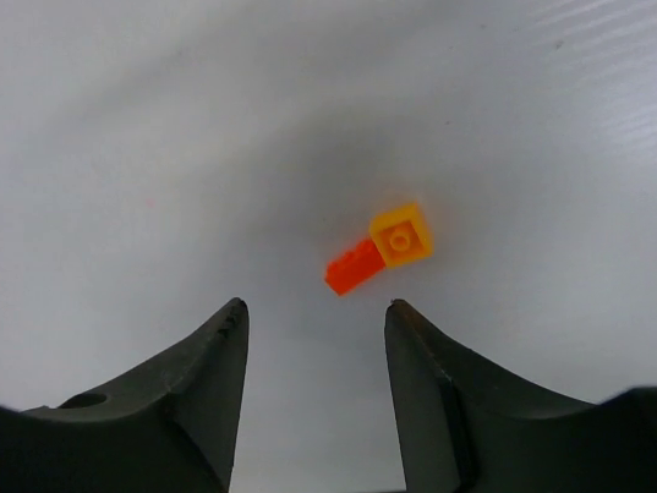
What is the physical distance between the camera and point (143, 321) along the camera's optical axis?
0.222 metres

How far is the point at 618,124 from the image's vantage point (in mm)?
133

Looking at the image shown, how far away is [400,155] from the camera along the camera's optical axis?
15.3cm

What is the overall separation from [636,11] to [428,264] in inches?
3.66

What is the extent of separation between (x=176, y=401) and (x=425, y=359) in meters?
0.047

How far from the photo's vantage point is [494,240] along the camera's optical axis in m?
0.159

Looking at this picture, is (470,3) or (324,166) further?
(324,166)

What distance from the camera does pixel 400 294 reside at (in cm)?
17.9

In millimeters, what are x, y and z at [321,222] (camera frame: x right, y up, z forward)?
(-3, 9, 172)

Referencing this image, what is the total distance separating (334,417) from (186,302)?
8.5cm

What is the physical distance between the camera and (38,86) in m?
0.174

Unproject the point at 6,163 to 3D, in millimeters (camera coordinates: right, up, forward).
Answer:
(-134, 35, 196)

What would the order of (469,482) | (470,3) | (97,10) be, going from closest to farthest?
(469,482) < (470,3) < (97,10)

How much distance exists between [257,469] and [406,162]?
0.187m

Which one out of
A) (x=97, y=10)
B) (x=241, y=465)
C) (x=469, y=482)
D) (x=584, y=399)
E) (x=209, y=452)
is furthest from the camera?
(x=241, y=465)

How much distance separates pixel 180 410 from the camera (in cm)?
7.2

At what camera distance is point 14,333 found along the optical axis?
0.252m

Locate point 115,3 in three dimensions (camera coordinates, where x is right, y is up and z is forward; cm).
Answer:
(-6.9, 7.9, 15.2)

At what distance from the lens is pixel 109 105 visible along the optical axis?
0.560 ft

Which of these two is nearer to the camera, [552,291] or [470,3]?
[470,3]

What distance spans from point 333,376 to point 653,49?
15.9 cm

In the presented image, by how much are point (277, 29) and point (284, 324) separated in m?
0.114
